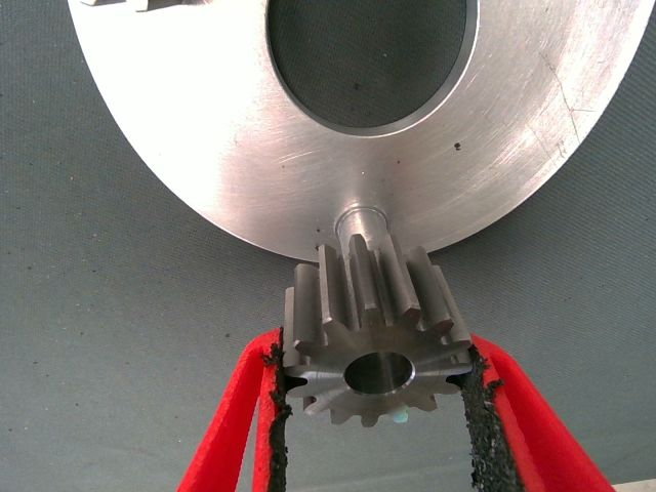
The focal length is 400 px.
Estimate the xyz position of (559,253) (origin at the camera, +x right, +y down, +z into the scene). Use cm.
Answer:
(8.2, 0.1, 14.5)

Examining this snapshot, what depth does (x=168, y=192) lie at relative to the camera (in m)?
0.119

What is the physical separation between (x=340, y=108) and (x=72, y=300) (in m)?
0.115

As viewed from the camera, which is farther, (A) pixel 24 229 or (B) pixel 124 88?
(A) pixel 24 229

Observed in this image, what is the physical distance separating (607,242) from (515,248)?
35 millimetres

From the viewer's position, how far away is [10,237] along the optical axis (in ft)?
0.409

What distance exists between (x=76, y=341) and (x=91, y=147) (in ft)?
0.267

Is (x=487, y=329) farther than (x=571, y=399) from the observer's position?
No

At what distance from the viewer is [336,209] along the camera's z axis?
0.122m

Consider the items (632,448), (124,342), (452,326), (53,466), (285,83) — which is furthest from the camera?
(632,448)

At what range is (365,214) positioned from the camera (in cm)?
11.9

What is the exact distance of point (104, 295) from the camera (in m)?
0.140

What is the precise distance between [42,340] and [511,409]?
163 mm

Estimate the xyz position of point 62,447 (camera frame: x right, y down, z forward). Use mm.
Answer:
(-129, 94, 187)

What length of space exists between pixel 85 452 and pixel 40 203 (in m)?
0.136

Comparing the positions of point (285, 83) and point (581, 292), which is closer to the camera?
point (285, 83)

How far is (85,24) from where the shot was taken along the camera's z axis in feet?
0.297

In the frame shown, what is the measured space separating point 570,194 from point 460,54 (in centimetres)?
6.3

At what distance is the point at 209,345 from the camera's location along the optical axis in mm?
157

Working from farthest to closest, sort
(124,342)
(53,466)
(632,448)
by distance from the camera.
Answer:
1. (632,448)
2. (53,466)
3. (124,342)

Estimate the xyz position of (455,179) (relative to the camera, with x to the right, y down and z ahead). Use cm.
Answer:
(3.6, -2.1, 11.8)

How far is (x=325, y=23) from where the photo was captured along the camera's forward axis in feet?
0.321

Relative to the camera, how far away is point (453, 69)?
10.6cm
